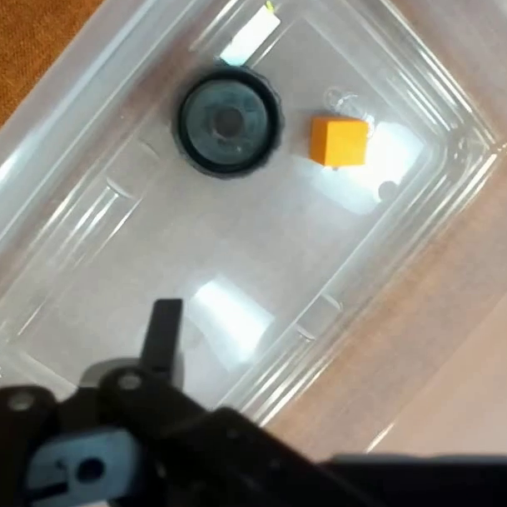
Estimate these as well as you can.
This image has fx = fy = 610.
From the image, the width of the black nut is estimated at 0.058 m.
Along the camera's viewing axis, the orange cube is 0.341 m out.
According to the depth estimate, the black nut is 0.342 m from the camera.
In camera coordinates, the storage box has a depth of 0.368 m.
